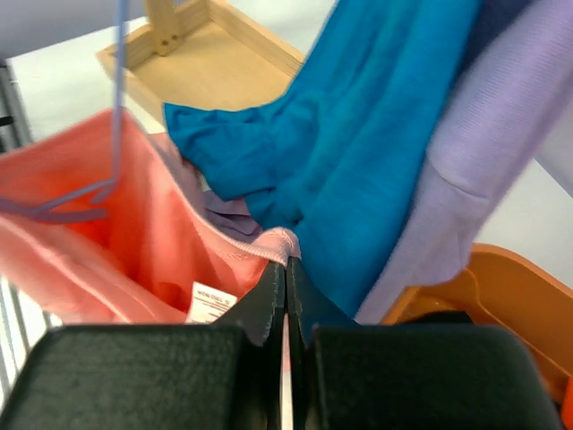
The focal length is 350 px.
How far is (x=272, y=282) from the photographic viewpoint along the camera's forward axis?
111 mm

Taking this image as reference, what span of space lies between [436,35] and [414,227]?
0.211 ft

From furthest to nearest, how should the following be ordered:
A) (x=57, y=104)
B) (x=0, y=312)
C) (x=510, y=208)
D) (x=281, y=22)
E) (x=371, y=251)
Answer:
(x=281, y=22) → (x=57, y=104) → (x=510, y=208) → (x=0, y=312) → (x=371, y=251)

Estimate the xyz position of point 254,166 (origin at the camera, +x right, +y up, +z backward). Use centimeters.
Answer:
(-4.7, 7.0, -46.8)

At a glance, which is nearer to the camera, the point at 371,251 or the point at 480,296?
the point at 371,251

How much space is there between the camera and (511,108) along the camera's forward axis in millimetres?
97

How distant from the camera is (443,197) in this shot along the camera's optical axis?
11.7 centimetres

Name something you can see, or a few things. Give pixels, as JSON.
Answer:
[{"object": "t-shirt", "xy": [98, 233]}]

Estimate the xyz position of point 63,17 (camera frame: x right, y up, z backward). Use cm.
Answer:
(-42.3, 37.5, -64.6)

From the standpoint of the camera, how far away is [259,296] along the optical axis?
98 mm

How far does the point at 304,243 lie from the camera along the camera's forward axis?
20.3cm

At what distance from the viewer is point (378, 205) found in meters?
0.140

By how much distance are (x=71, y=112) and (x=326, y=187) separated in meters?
0.584

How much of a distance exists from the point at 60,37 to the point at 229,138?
18.16 inches

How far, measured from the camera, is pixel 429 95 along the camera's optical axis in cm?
11.0

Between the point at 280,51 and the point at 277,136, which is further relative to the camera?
the point at 280,51

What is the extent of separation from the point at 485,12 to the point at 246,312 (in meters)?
0.110

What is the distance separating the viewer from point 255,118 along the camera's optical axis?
513 mm
